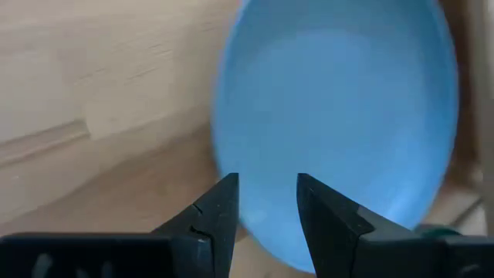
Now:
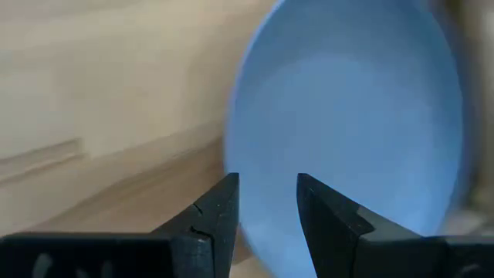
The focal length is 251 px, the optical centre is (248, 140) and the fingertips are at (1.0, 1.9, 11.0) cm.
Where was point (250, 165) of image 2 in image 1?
[241, 149]
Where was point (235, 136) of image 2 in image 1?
[224, 119]
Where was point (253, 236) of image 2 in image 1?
[250, 220]
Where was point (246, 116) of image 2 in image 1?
[235, 99]
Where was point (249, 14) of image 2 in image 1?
out of view
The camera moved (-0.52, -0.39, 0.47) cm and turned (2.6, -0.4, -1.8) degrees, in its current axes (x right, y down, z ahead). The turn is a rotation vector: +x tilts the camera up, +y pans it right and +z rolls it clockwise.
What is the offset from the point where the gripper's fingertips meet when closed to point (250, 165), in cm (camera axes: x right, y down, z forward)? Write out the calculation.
Match in image 1: (241, 149)
Lens distortion: small, but there's too little parallax to triangulate reliably
Depth by eye: about 14.1 cm
Right of the camera = (x - centre x) * depth / focal length = (250 - 248) * 14.1 / 251 = 0.1 cm
Down from the camera = (y - centre y) * depth / focal length = (165 - 140) * 14.1 / 251 = 1.4 cm
Offset = (right, down, depth) - fingertips = (0.1, 1.4, 14.1) - (1.0, 1.9, 11.0) = (-0.9, -0.5, 3.1) cm
Between the fingers? no
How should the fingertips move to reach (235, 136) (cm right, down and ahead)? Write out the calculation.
Match in image 1: (224, 119)
Lens distortion: small
Corrected for the turn = (224, 119) rotated by (-2.6, 0.4, 1.8) degrees = (226, 130)
Shift in x = 226 - 235 = -9 px, too small to triangulate
Depth by eye: about 13.5 cm
Right of the camera = (x - centre x) * depth / focal length = (235 - 248) * 13.5 / 251 = -0.7 cm
Down from the camera = (y - centre y) * depth / focal length = (136 - 140) * 13.5 / 251 = -0.2 cm
Offset = (right, down, depth) - fingertips = (-0.7, -0.2, 13.5) - (1.0, 1.9, 11.0) = (-1.7, -2.1, 2.5) cm
Between the fingers? no
